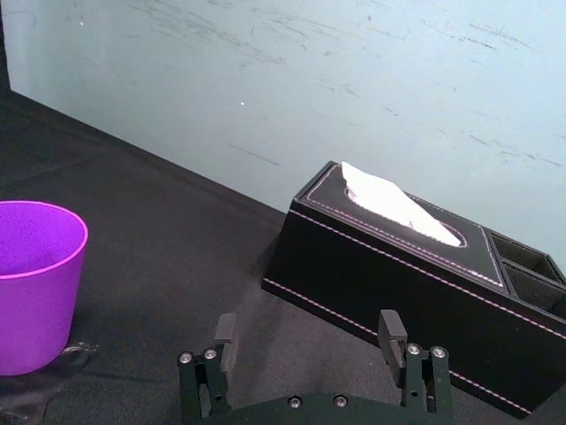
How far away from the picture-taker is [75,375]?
20.1 centimetres

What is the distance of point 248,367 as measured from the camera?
24.3cm

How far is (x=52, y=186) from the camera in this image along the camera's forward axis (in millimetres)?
347

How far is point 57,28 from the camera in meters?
0.758

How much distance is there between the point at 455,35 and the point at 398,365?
54.5 centimetres

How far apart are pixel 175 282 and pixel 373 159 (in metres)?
0.453

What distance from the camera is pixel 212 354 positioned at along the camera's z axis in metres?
0.152

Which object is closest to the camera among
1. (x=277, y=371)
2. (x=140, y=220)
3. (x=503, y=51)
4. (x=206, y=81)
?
(x=277, y=371)

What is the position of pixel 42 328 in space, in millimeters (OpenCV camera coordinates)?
(-127, 58, 179)

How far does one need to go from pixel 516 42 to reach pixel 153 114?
67.5cm

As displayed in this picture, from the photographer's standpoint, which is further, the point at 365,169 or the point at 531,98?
the point at 365,169

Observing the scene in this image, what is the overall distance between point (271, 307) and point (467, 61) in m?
0.487

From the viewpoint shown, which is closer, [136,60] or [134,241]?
[134,241]

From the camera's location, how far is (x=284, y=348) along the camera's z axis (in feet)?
0.872

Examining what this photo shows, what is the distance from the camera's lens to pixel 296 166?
68.8cm

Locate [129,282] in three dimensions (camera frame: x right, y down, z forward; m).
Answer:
(-0.123, 0.051, 0.272)

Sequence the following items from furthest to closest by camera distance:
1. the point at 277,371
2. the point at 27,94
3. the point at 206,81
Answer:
1. the point at 27,94
2. the point at 206,81
3. the point at 277,371

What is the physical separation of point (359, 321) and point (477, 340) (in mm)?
88

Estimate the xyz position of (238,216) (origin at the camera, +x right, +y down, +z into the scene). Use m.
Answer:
(-0.056, -0.002, 0.404)

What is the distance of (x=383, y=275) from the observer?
0.875 feet

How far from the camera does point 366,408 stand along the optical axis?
112 mm

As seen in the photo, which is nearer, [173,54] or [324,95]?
[324,95]

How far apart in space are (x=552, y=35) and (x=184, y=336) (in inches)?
23.97
